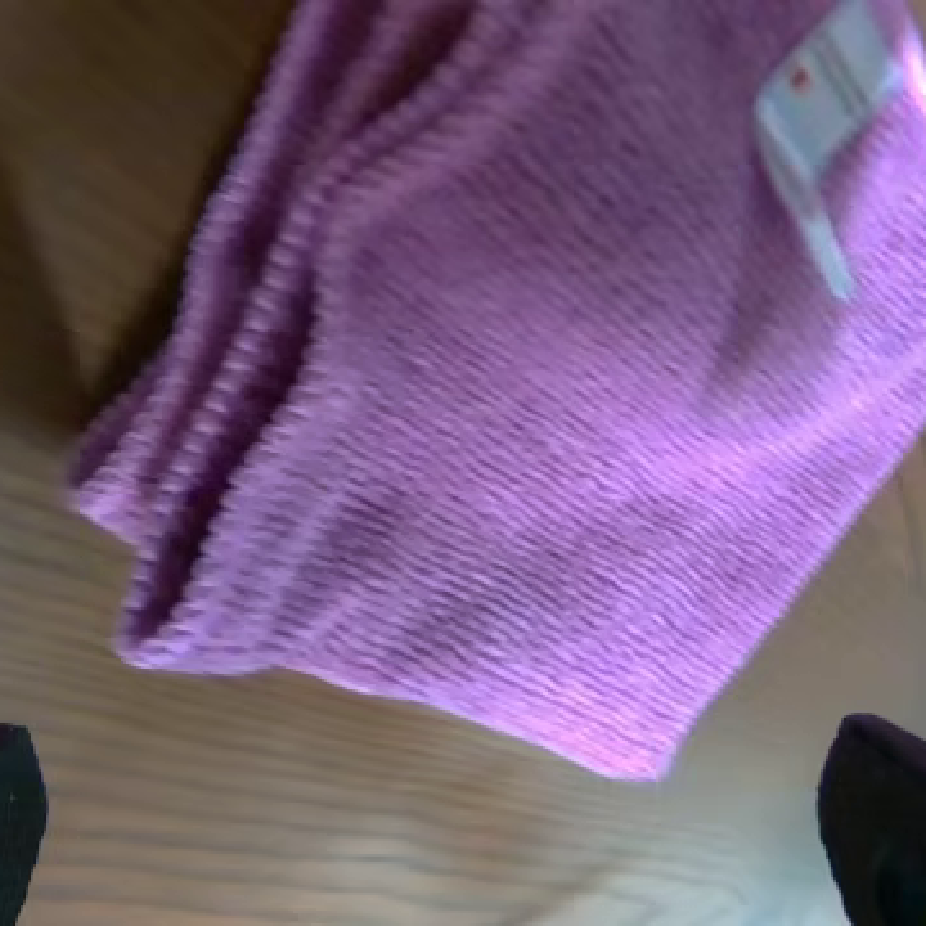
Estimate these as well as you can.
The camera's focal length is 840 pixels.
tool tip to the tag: 104 mm
